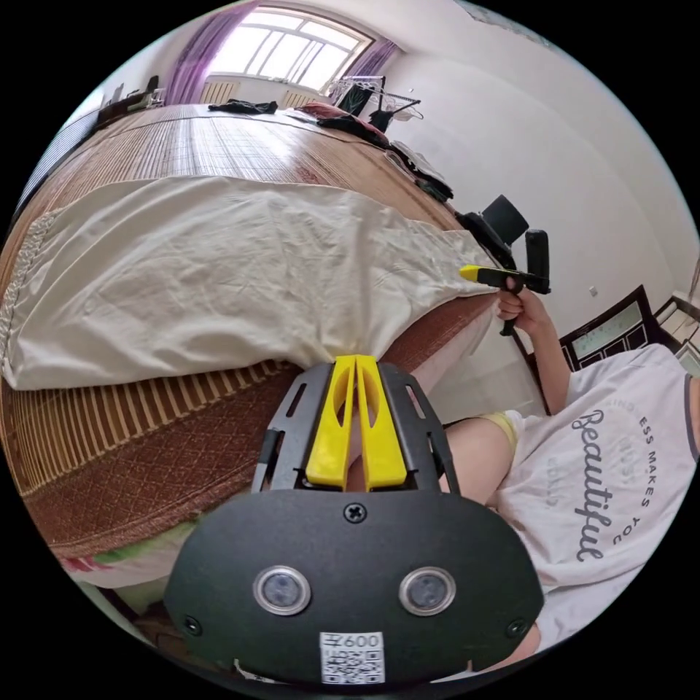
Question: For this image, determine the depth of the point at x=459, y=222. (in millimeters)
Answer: 1715 millimeters

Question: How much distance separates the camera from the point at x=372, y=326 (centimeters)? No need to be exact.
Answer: 46 centimeters

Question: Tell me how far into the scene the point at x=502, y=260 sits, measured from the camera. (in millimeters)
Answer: 1715 millimeters

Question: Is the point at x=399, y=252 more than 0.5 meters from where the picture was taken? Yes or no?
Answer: yes

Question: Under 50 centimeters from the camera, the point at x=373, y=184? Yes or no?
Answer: no

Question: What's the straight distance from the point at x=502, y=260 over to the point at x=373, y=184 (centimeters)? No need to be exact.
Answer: 159 centimeters

